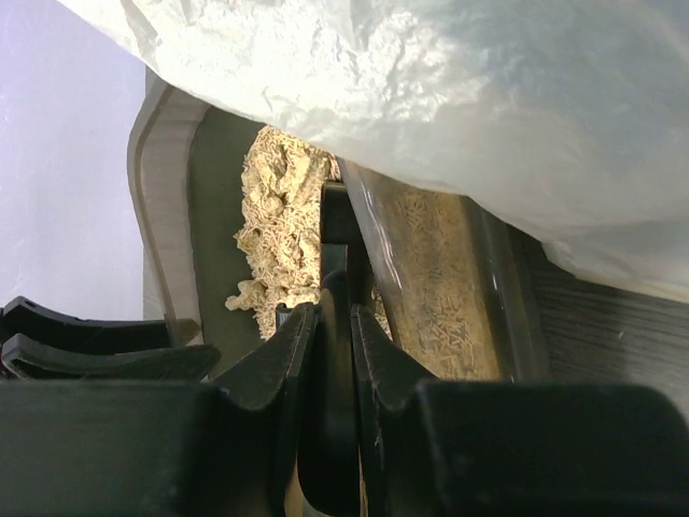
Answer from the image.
> From the camera's point of view, how much farther is the spot at pixel [33, 52] than the spot at pixel [263, 75]? (Unit: cm) Return JSON.
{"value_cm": 46}
> From the camera's point of view, how much farther is the spot at pixel [108, 135] than the spot at pixel [432, 170]? (Unit: cm) Return JSON.
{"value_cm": 53}
> From the camera's point of view, how much farther is the spot at pixel [83, 61] than the spot at pixel [338, 71]? (Unit: cm) Return JSON.
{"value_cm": 50}
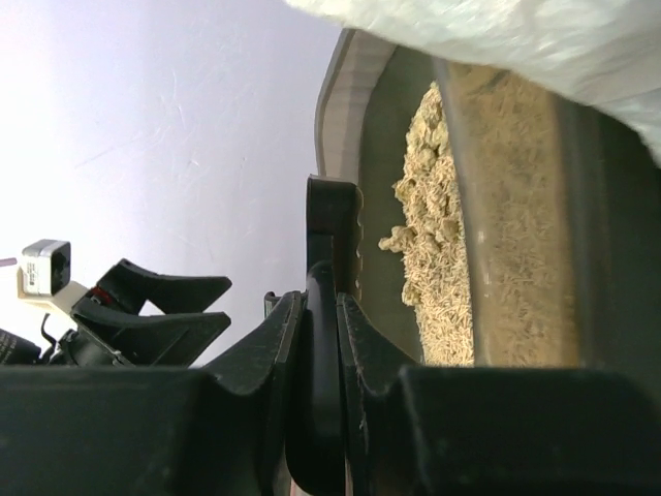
> From the camera's point of view, how much farther is the spot at pixel [210, 198] than the spot at pixel [270, 393]? (Unit: cm) Return JSON.
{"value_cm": 67}
> From the camera's point of view, how much farther is the spot at pixel [180, 120] than the spot at pixel [644, 155]? (Unit: cm) Return JSON.
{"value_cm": 53}
> From the camera's point of view, how much farther is the spot at pixel [197, 104] than the spot at pixel [603, 106]? (Unit: cm) Return JSON.
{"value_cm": 58}
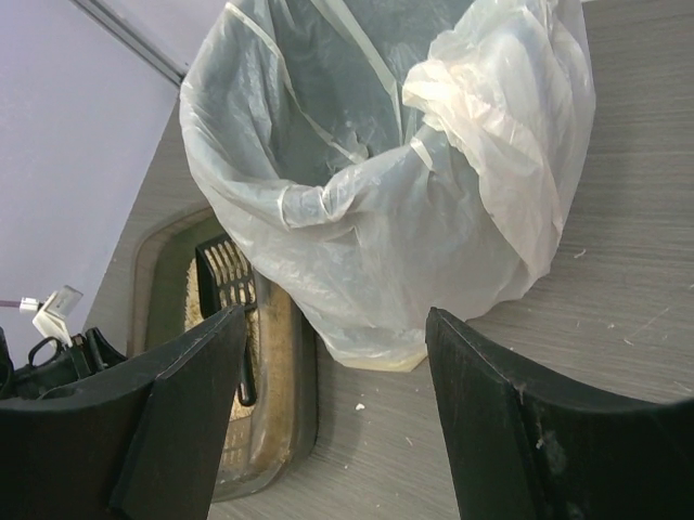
> From the camera's point of view, how much farther is the spot at pixel [355, 496] than the spot at pixel [233, 47]? (Unit: cm) Return JSON.
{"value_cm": 10}
> From the camera's point of view, how much farther is the spot at pixel [406, 140] than the spot at pixel [465, 426]? (Unit: cm) Return JSON.
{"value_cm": 27}
> From the camera's point of view, how much farther is the spot at pixel [22, 161] than the spot at pixel [234, 493]? (Unit: cm) Return JSON.
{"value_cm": 29}
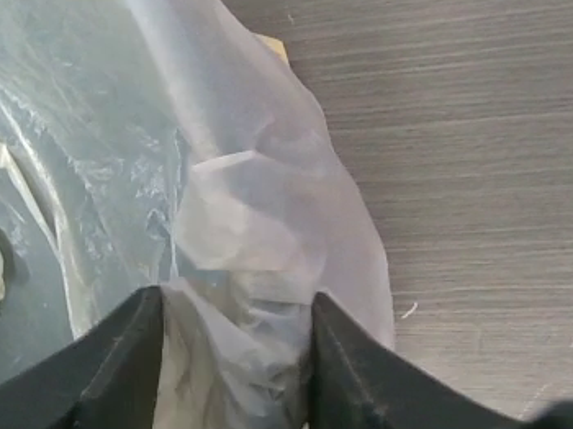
> From the camera's point of view, how much farther is the spot at pixel [523, 284] than the spot at pixel [90, 419]? (Unit: cm) Return JSON.
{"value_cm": 29}
> From the camera's point of view, how much farther is the spot at pixel [388, 23] than the spot at pixel [333, 428]? (Unit: cm) Return JSON.
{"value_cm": 28}
